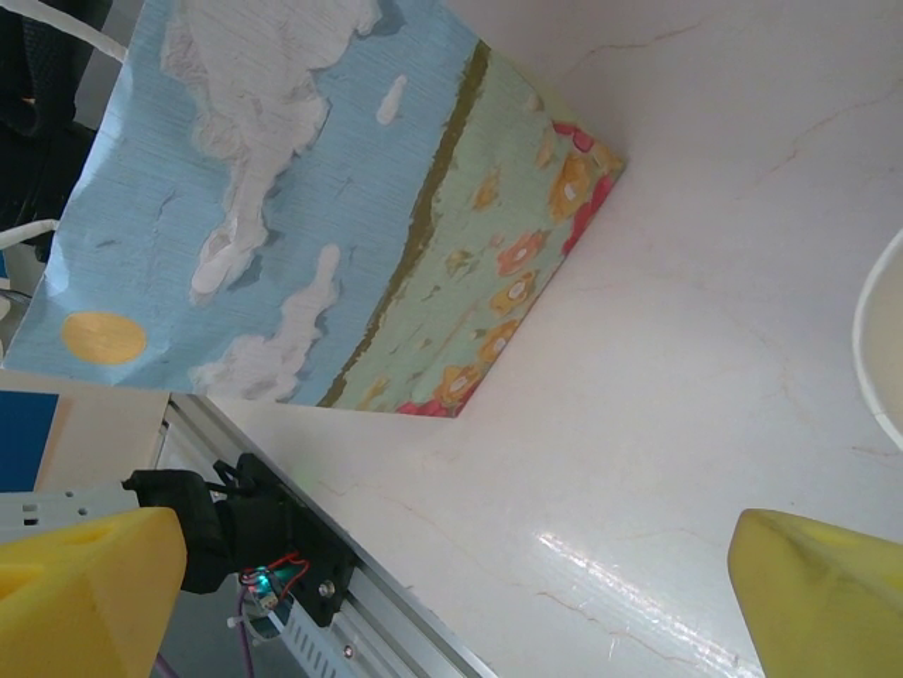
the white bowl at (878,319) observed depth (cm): 13.7
